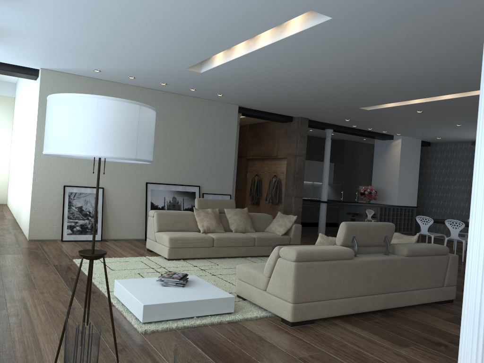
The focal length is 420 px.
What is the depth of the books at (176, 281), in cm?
432.3
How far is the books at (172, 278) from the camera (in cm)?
432.4
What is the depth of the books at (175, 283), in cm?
432.3
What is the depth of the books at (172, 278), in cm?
432.5
